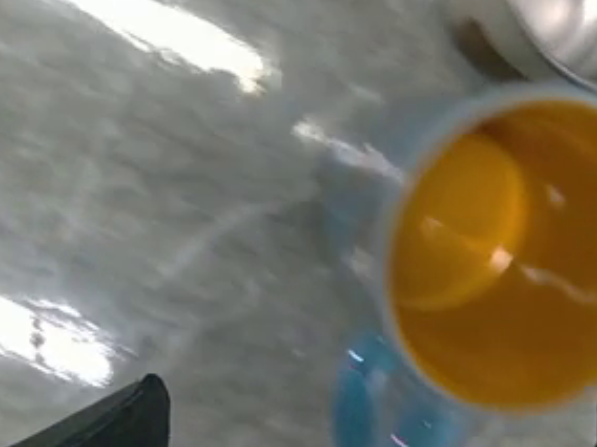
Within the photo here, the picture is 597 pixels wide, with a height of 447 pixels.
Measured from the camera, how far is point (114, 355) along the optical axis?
0.31m

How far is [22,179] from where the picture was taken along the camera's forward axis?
0.30 meters

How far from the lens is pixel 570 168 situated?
9.85 inches

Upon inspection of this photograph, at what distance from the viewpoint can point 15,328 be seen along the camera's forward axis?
30.4cm

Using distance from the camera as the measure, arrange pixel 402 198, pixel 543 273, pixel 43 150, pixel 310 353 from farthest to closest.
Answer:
pixel 310 353 → pixel 43 150 → pixel 543 273 → pixel 402 198

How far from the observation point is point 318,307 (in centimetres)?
31.5

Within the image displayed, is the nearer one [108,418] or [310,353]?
[108,418]

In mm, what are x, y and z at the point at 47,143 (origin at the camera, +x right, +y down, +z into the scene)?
(-84, -26, 297)

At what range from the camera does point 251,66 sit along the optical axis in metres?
0.30

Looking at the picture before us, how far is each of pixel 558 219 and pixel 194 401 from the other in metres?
0.15

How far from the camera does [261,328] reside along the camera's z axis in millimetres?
314

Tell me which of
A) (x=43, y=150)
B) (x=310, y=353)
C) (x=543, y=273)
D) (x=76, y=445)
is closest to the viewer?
(x=76, y=445)

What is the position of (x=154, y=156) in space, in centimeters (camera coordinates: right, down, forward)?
(-4.9, -2.3, 30.1)

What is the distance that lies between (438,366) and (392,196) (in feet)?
0.17

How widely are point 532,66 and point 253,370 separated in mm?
153

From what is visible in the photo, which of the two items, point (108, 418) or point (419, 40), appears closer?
point (108, 418)

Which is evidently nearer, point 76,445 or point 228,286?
point 76,445

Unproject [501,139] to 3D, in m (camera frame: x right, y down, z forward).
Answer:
(0.073, -0.030, 0.292)

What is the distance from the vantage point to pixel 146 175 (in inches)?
11.88

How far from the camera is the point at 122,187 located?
0.989 feet

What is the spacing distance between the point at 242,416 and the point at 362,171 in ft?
0.34

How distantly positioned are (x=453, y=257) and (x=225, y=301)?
0.284ft

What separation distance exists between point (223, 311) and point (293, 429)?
0.180ft
